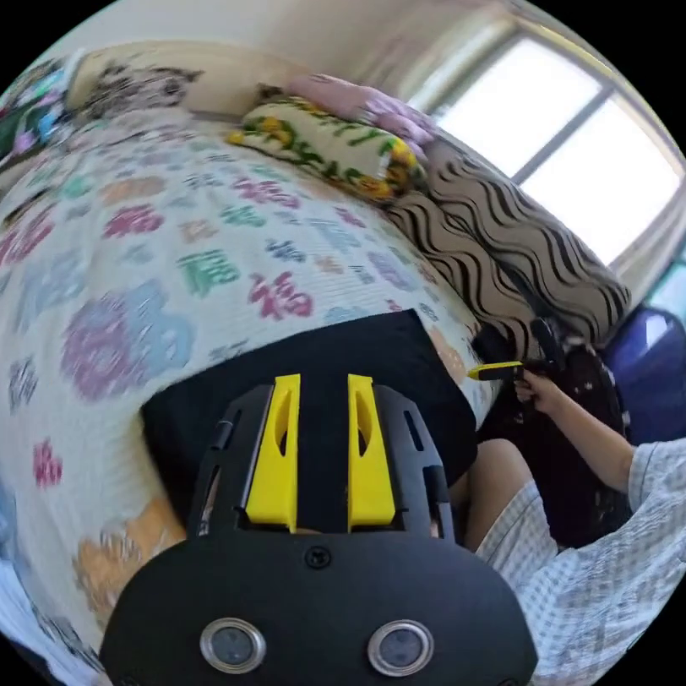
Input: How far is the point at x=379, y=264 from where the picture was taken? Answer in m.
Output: 0.708m
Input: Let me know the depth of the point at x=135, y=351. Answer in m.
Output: 0.240m
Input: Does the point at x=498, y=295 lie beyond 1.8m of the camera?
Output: No
